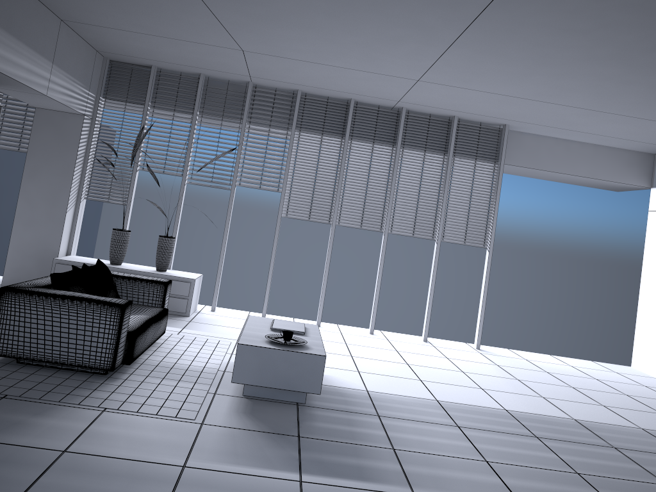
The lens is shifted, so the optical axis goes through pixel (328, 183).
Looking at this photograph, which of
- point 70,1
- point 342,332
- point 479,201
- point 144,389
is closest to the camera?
point 144,389

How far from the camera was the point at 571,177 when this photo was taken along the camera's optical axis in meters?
8.27

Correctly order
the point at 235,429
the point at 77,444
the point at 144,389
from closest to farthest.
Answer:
the point at 77,444
the point at 235,429
the point at 144,389

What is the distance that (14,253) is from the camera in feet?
22.7

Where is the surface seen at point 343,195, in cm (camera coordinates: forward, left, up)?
(763, -21, -16)

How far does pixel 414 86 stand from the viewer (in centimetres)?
651

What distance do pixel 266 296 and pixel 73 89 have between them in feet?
11.4

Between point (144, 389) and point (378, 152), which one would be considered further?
point (378, 152)

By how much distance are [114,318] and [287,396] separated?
1.38m

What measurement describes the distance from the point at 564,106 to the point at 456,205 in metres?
2.02

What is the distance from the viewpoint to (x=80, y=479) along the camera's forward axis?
8.53ft

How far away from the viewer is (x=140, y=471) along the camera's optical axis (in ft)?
9.08

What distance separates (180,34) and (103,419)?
3919 mm

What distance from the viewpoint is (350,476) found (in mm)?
3061

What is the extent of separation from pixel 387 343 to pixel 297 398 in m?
2.95

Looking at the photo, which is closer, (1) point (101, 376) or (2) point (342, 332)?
(1) point (101, 376)

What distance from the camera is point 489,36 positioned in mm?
4630

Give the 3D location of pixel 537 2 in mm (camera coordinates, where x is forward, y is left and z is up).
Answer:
(3880, -1437, 1243)

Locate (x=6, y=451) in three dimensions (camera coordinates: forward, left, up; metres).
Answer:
(2.76, 1.57, -1.31)

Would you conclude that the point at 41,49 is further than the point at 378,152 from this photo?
No

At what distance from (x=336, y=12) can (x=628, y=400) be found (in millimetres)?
4951

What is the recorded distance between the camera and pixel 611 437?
4.51 meters

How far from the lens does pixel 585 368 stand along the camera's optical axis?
7302mm
